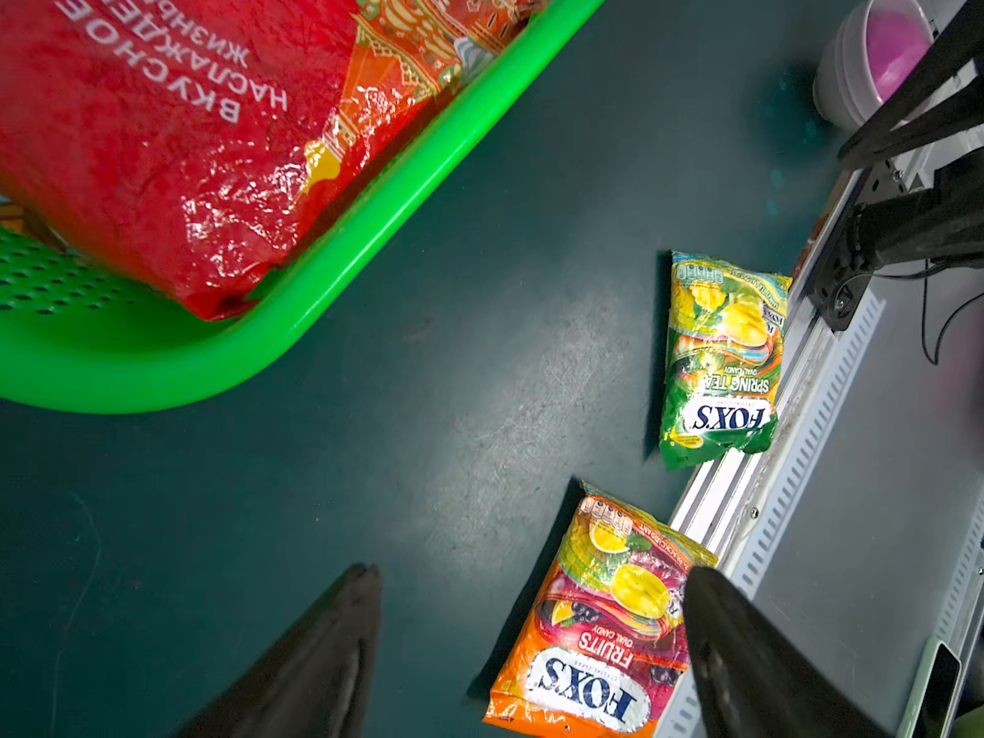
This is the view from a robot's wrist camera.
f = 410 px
* **measured fingertip distance to the basket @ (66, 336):** 6.8 inches
* **wrist-cam TCP alignment to the red bag @ (181, 126):** 4.7 inches to the left, 3.6 inches up
* **forward reach from the fingertips to the red bag @ (181, 126):** 3.8 inches
